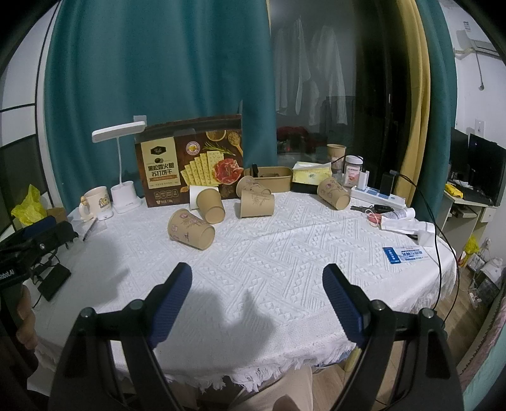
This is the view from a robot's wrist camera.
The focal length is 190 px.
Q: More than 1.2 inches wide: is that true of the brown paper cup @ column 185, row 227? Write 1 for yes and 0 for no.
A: 1
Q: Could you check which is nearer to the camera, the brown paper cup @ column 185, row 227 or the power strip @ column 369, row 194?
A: the brown paper cup
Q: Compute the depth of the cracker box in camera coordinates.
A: 20.5 inches
